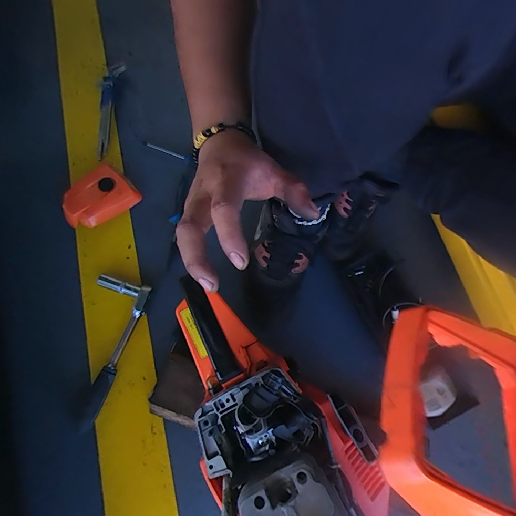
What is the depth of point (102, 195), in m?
0.571
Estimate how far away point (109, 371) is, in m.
0.505
